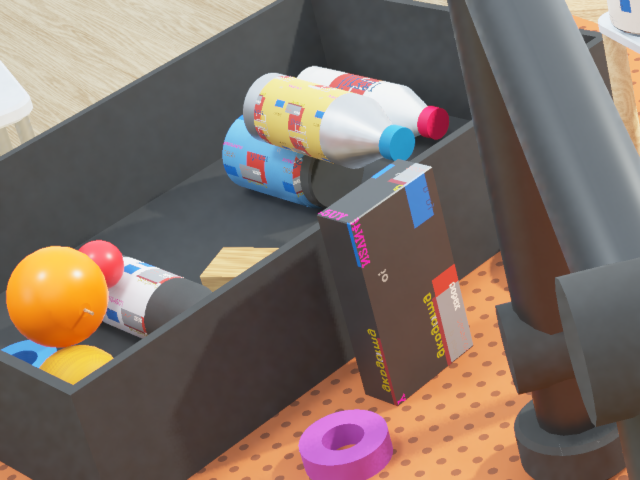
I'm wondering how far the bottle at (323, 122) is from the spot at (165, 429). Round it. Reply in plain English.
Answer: Approximately 0.3 metres.
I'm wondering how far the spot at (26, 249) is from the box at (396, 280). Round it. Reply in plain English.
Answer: Approximately 0.5 metres.
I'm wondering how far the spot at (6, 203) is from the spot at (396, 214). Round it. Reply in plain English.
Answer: Approximately 0.5 metres.
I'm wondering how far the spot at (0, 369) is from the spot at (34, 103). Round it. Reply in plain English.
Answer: Approximately 3.1 metres.
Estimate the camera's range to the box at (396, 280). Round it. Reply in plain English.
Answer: Somewhere near 1.3 metres.
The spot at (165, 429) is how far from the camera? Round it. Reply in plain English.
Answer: Around 1.3 metres.
